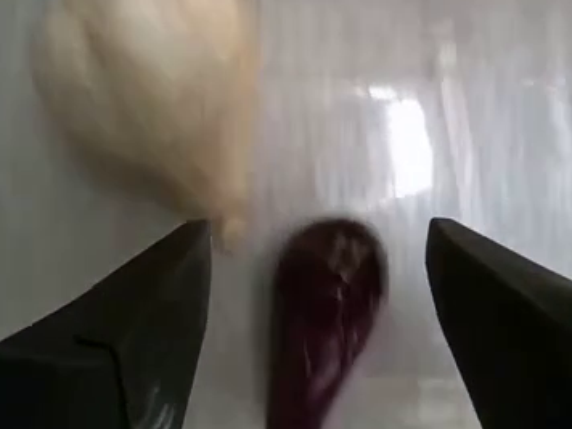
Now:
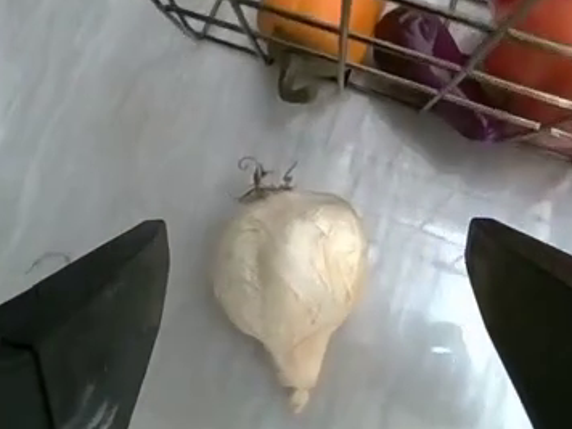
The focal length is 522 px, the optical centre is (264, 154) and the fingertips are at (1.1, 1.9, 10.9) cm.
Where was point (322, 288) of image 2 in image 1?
[195, 51]
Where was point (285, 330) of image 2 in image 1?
[170, 137]
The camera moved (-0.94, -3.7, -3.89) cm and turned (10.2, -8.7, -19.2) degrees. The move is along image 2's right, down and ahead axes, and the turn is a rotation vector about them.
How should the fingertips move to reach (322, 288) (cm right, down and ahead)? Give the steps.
Same point in image 1: (195, 51)
Lens distortion: small
Corrected for the turn = (195, 51) rotated by (-10.2, 8.7, 19.2) degrees = (295, 141)
Shift in y = 141 - 288 = -147 px
Pixels from centre = 141 - 154 = -13 px
Depth = (focal length * move down - pixels from centre * move ahead) / shift = (522 * (-3.7) - (-13) * (-3.89)) / (-147) = (-1931.4 - 50.57) / (-147) = -1981.97 / (-147) = 13.5 cm
Right of the camera = (x - centre x) * depth / focal length = (322 - 264) * 13.5 / 522 = 1.5 cm
Down from the camera = (y - centre y) * depth / focal length = (288 - 154) * 13.5 / 522 = 3.5 cm
From the fingertips = (right, down, depth) - fingertips = (1.5, 3.5, 13.5) - (1.1, 1.9, 10.9) = (0.4, 1.6, 2.6) cm
Between the fingers? no
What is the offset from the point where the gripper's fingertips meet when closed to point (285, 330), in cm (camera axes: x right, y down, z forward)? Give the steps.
Same point in image 1: (170, 137)
Lens distortion: small
Corrected for the turn = (170, 137) rotated by (-10.2, 8.7, 19.2) degrees = (244, 212)
Shift in y = 212 - 330 = -118 px
Pixels from centre = 212 - 154 = 58 px
Depth = (focal length * move down - pixels from centre * move ahead) / shift = (522 * (-3.7) - 58 * (-3.89)) / (-118) = (-1931.4 - (-225.62)) / (-118) = -1705.78 / (-118) = 14.5 cm
Right of the camera = (x - centre x) * depth / focal length = (285 - 264) * 14.5 / 522 = 0.6 cm
Down from the camera = (y - centre y) * depth / focal length = (330 - 154) * 14.5 / 522 = 4.9 cm
From the fingertips = (right, down, depth) - fingertips = (0.6, 4.9, 14.5) - (1.1, 1.9, 10.9) = (-0.5, 3.0, 3.6) cm
Between the fingers? no
